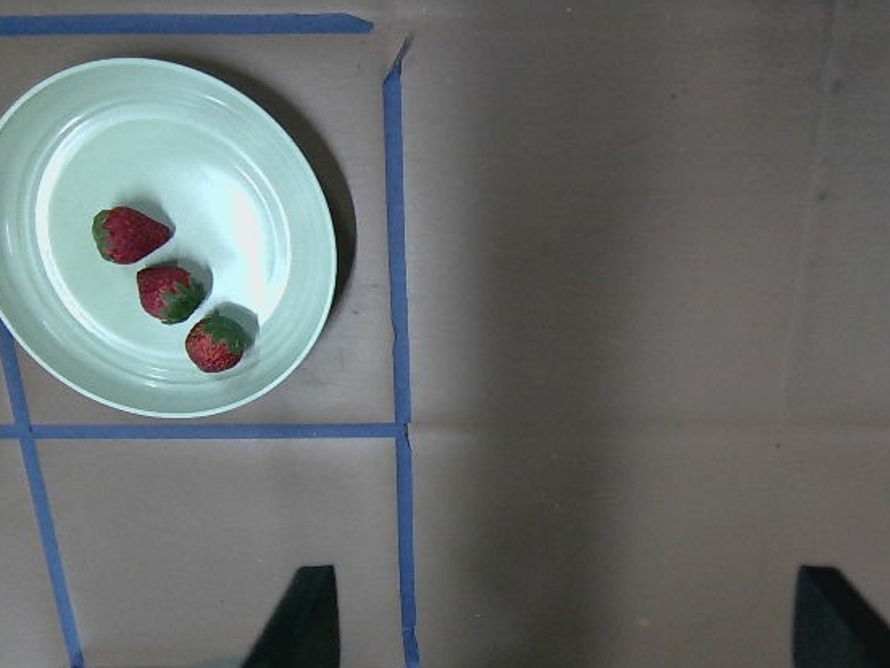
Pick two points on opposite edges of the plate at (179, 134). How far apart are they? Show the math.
True span ≈ 19.5 cm
Edges: (32, 358), (273, 117)
Span in the image = √((273 - 32)² + (358 - 117)²) = 341 px
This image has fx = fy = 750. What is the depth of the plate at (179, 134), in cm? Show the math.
Distance = focal length · true span / span in the image = 750 · 19.5 / 341 = 42.9 cm
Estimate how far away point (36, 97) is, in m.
0.383
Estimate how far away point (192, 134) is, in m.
0.406
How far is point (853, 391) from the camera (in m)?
0.474
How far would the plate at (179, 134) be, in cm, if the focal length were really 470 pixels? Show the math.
Distance = focal length · true span / span in the image = 470 · 19.5 / 341 = 26.9 cm
